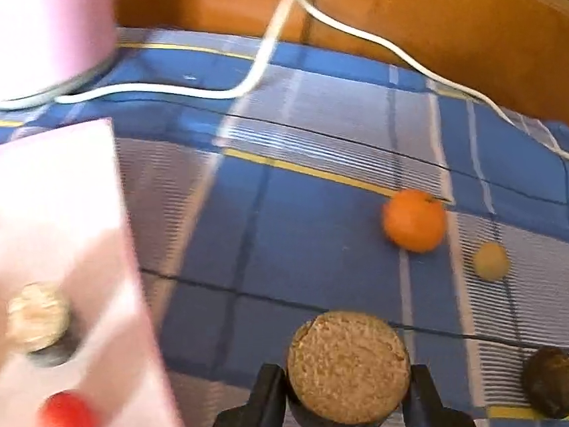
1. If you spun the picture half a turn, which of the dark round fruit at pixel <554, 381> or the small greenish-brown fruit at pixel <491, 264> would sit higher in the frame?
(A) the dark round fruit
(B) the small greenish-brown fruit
A
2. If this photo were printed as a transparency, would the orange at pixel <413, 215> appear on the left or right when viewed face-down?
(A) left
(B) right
A
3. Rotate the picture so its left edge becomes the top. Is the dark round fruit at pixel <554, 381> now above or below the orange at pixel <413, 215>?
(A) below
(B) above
A
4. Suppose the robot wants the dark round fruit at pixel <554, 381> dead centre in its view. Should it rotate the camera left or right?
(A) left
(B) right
B
